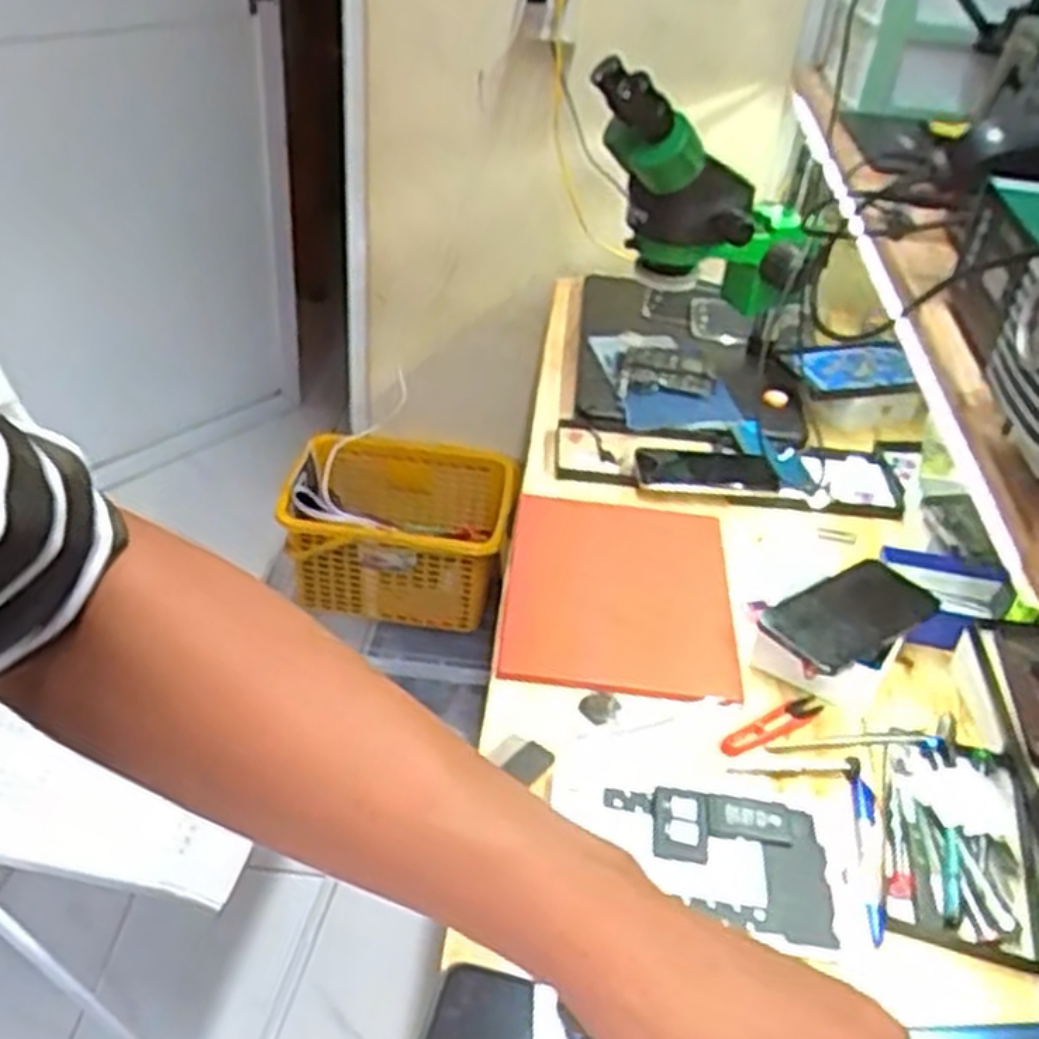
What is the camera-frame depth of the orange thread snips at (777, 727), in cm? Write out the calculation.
Edge pixels: (723, 754), (818, 701)
Actual size across the view ≈ 8.3 cm
Apparent size = √((818 - 723)² + (754 - 701)²) = 109 px
Focal length ≈ 1040 px
Distance = focal length × actual size / apparent size = 1040 × 8.3 / 109 = 79.2 cm
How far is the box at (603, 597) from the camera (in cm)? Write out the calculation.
Edge pixels: (499, 609), (731, 609)
Actual size across the view ≈ 20.3 cm
Apparent size = 731 - 499 = 232 px
Distance = focal length × actual size / apparent size = 1040 × 20.3 / 232 = 91.0 cm
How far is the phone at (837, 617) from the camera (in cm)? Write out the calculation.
Edge pixels: (757, 624), (939, 603)
Actual size across the view ≈ 14.7 cm
Apparent size = √((939 - 757)² + (624 - 603)²) = 183 px
Distance = focal length × actual size / apparent size = 1040 × 14.7 / 183 = 83.5 cm
